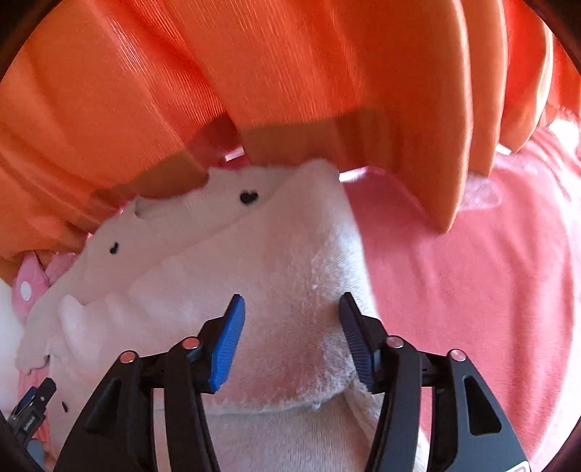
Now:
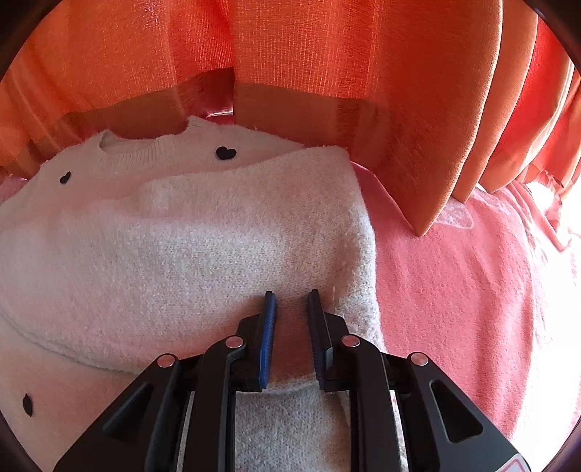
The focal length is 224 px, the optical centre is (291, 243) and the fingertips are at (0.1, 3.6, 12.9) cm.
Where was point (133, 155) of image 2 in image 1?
[168, 216]
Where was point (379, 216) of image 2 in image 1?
[401, 221]
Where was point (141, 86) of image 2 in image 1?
[152, 156]
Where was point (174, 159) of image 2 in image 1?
[205, 214]
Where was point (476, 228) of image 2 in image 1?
[505, 202]
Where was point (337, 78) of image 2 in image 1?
[325, 98]
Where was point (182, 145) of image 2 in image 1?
[208, 198]
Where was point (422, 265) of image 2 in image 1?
[450, 263]
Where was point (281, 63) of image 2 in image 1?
[268, 101]
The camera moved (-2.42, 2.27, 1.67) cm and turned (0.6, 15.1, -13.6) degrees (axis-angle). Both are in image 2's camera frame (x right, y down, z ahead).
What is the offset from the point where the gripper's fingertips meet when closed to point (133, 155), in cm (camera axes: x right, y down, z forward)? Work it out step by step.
Same point in image 1: (168, 216)
Lens distortion: too large to triangulate
Depth ≈ 17.5 cm
Right of the camera ≈ -16.3 cm
Down from the camera ≈ -9.1 cm
From the fingertips = (right, down, depth) - fingertips = (-16.3, -9.1, 17.5) - (0.1, 3.6, 12.9) = (-16.4, -12.7, 4.6) cm
Would the fingertips close on that exact spot? no
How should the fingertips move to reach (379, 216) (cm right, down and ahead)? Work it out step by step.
Same point in image 1: (401, 221)
Lens distortion: too large to triangulate
Depth ≈ 16.7 cm
Right of the camera ≈ 7.0 cm
Down from the camera ≈ -2.2 cm
From the fingertips = (right, down, depth) - fingertips = (7.0, -2.2, 16.7) - (0.1, 3.6, 12.9) = (6.9, -5.8, 3.8) cm
Would the fingertips close on that exact spot? no
